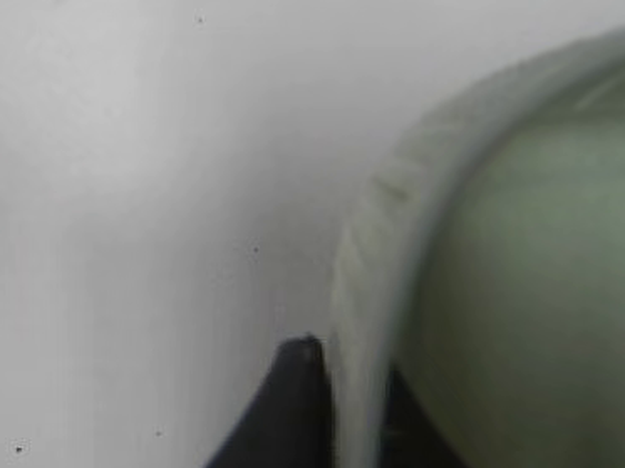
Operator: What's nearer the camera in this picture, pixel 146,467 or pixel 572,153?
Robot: Pixel 572,153, by the look of it.
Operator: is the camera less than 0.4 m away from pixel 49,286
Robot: Yep
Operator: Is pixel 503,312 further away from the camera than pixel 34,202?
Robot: Nope
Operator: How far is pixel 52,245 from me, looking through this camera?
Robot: Looks like 0.247 m.
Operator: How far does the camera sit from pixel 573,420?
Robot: That's 0.201 m.
